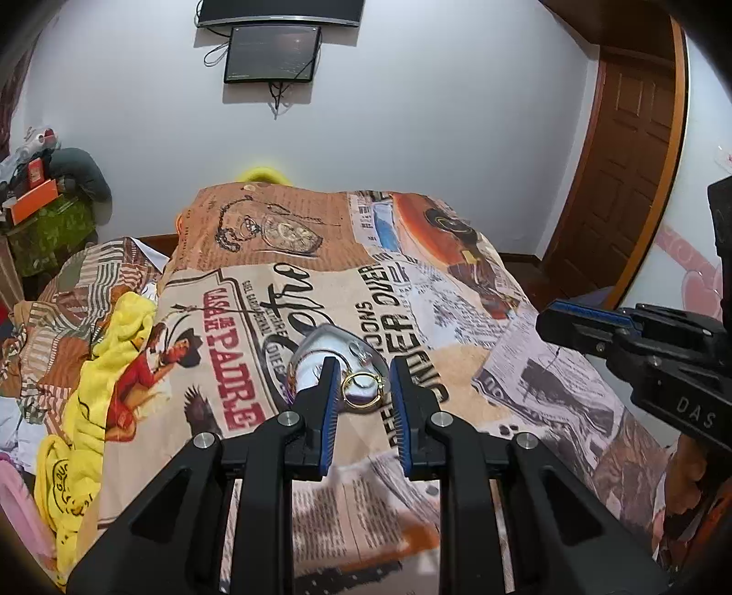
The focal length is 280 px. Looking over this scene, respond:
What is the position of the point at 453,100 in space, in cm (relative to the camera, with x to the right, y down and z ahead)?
(46.2, -103.3, 118.6)

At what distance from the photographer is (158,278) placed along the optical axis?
0.675 m

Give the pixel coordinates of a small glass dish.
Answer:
(320, 348)

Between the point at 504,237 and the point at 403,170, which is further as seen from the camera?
the point at 504,237

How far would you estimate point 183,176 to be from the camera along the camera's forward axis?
1.075 meters

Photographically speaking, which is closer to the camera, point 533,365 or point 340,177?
point 533,365

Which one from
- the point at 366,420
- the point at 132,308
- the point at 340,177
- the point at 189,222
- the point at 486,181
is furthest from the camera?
the point at 486,181

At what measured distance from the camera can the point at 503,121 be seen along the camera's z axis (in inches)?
51.36

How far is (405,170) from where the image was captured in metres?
1.398

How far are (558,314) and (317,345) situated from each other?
0.731 ft

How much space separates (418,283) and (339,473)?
1.050 feet

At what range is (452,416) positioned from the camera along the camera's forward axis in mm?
78

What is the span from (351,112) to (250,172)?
557 millimetres

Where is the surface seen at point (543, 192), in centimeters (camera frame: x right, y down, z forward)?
(131.7, -76.7, 169.3)

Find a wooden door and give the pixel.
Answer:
(632, 151)

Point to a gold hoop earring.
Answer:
(362,389)

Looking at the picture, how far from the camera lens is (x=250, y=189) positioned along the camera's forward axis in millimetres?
627

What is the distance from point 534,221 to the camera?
1.853 meters

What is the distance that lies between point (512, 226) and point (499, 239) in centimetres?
14.4

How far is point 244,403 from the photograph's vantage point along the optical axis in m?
0.239

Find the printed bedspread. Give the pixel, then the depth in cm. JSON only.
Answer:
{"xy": [412, 284], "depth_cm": 44.7}
